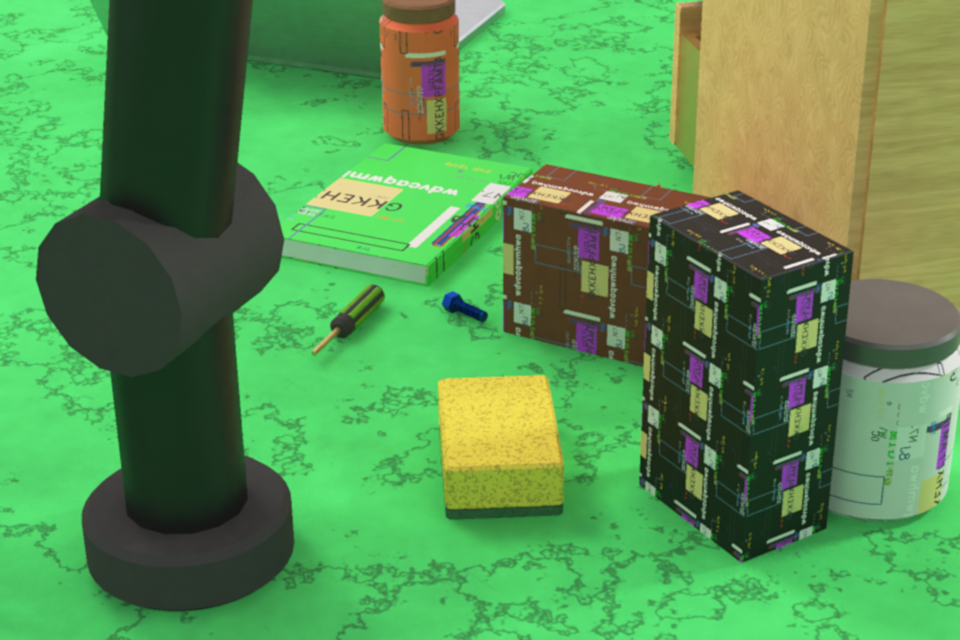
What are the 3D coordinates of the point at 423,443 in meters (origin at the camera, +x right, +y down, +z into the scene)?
(-0.034, 0.074, 1.090)

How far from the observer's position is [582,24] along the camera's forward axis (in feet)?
5.839

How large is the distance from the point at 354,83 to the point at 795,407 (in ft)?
2.579

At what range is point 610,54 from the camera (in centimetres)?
170.2

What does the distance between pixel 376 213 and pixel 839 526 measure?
477 mm

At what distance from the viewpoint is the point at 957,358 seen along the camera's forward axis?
0.982 meters

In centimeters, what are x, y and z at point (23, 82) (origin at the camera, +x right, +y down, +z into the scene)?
(-41.5, -21.6, 164.6)

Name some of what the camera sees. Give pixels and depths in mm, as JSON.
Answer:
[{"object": "book", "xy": [401, 214], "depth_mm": 1344}, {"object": "screwdriver", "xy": [353, 314], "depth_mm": 1207}]

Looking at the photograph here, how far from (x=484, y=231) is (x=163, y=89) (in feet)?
1.809

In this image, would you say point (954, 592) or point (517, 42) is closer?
point (954, 592)

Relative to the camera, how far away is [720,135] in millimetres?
1271

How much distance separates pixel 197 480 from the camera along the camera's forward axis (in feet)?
3.062

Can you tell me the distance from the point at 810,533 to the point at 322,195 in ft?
1.728

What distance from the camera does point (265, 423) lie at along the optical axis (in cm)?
111.2

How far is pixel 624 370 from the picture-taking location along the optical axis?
1.167 metres

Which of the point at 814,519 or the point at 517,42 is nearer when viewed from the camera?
the point at 814,519

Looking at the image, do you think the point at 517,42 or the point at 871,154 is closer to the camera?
the point at 871,154

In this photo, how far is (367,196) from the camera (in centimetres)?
137.3
